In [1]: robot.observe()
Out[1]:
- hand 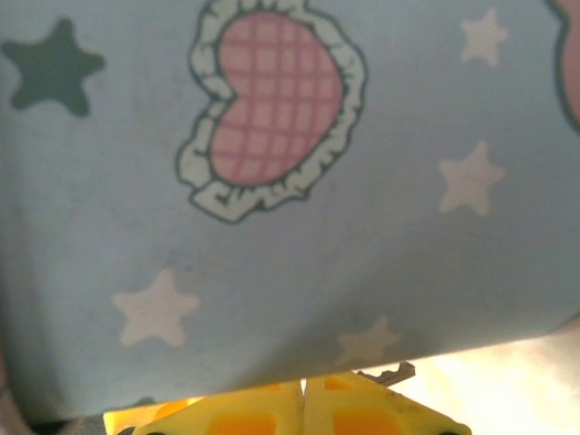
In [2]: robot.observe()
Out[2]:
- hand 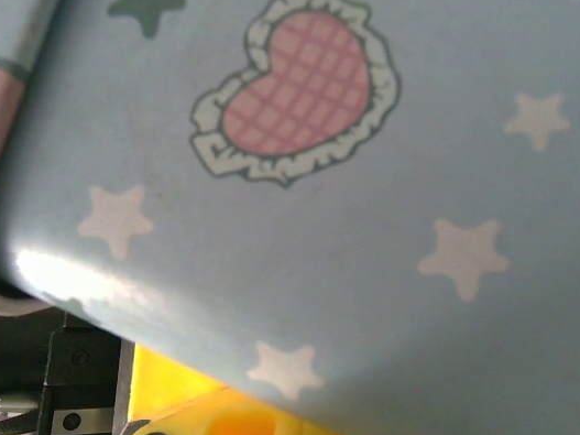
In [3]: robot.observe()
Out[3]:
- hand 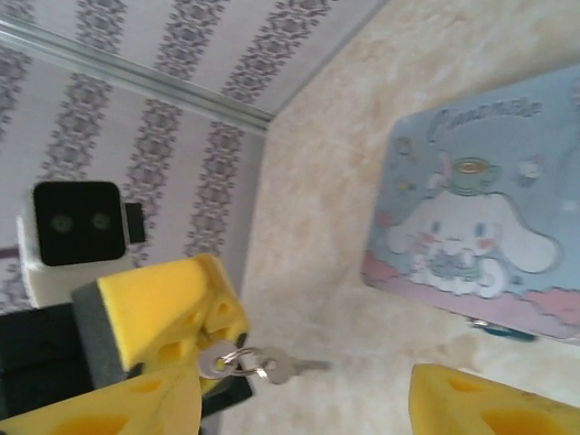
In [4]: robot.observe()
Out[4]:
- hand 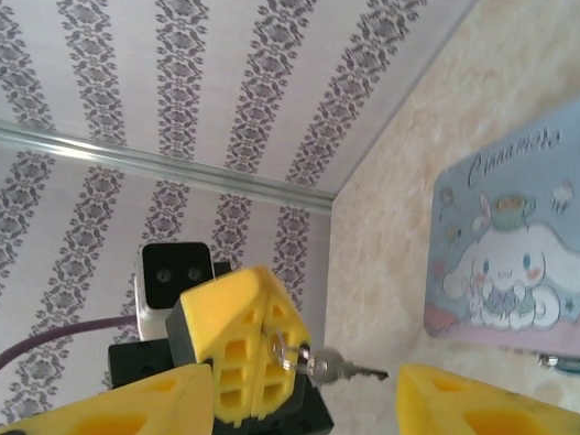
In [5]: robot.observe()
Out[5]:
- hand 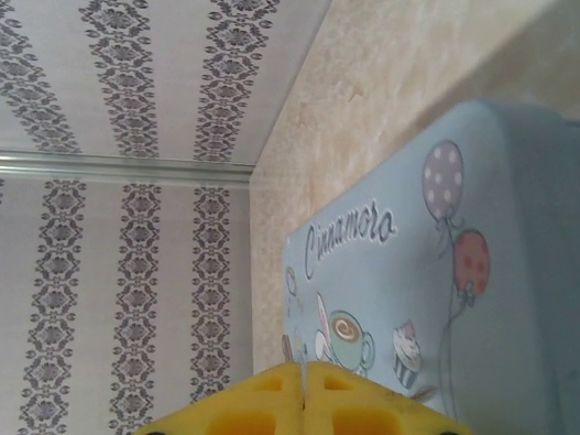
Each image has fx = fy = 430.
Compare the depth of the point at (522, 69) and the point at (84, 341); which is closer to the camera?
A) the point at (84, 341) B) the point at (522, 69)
B
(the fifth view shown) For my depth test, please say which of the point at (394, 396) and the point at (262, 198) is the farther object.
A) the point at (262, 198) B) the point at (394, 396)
A
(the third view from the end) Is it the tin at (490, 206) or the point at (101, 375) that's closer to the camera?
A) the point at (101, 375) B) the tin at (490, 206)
A
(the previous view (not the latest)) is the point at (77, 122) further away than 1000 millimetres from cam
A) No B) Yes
A
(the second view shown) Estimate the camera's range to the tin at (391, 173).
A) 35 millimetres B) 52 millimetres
B
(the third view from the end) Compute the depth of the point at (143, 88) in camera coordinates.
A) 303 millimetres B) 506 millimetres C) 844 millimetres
C
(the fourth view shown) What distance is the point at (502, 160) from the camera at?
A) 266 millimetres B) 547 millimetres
A
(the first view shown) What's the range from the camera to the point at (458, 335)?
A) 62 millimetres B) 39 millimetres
A
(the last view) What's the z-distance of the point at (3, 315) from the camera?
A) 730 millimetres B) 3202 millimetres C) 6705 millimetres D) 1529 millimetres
A
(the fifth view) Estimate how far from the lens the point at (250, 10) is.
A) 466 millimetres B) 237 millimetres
A
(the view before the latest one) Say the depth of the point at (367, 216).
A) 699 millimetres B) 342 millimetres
A
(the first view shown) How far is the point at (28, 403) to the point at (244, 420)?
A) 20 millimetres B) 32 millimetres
B
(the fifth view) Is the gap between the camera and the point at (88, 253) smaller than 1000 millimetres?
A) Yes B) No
A
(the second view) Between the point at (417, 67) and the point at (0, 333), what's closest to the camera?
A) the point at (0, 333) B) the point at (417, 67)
B
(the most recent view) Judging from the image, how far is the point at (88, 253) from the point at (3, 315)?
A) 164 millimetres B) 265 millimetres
A
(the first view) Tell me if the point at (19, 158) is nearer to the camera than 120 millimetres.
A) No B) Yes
B
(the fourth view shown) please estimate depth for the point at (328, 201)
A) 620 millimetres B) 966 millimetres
B
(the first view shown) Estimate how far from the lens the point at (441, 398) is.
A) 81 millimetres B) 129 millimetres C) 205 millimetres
B
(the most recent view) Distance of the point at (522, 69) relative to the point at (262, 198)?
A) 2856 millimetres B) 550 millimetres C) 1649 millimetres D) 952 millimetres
B
